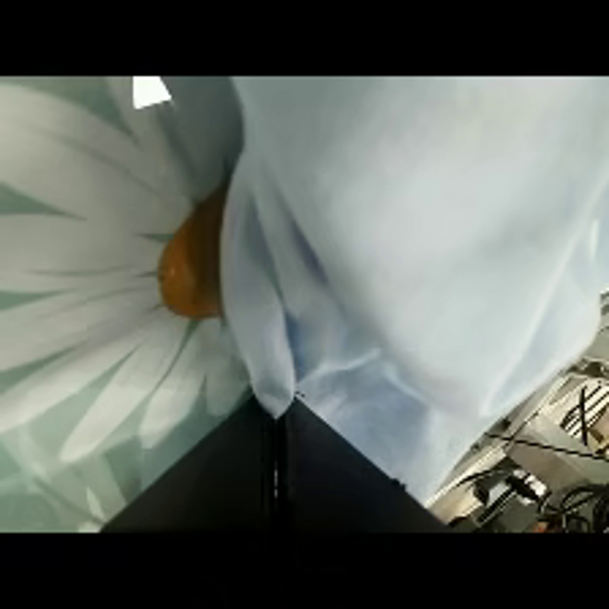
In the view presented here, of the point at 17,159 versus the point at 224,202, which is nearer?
the point at 17,159

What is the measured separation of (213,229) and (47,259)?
0.095ft

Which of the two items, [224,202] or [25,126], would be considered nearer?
[25,126]

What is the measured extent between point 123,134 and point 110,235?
0.054ft

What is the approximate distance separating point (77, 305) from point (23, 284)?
0.034 feet

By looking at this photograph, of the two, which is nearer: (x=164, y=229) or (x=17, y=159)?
(x=17, y=159)

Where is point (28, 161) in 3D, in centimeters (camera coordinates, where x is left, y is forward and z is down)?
(3.4, 8.8, -2.1)

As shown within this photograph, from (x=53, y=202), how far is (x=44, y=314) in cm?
2.0

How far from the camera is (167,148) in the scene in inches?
3.91

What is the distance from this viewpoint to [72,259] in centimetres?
10.1

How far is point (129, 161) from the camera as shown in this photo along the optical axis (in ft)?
0.317

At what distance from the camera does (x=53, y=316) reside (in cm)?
10.5

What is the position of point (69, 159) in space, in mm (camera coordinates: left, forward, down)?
(30, 91, -22)

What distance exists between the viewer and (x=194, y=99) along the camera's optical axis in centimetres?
9.7

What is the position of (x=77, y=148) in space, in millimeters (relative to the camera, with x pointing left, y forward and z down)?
(29, 91, -23)

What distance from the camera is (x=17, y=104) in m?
0.082

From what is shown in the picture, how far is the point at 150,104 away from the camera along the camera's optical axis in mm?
93

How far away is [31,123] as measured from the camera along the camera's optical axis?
8.5cm

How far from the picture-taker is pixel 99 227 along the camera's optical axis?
100mm
